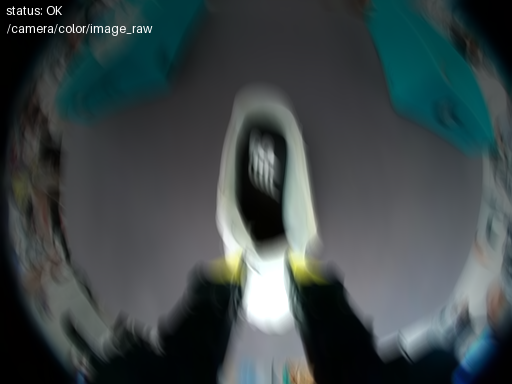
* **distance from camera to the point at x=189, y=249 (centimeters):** 24
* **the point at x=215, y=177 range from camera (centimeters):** 23
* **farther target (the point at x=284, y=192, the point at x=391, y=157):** point at x=391, y=157
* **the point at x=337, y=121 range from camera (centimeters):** 22
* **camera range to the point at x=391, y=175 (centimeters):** 22
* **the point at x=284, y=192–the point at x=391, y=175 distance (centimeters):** 19
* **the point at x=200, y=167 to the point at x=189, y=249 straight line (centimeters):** 13
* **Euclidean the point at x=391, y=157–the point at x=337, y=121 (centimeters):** 11
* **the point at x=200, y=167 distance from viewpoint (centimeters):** 23
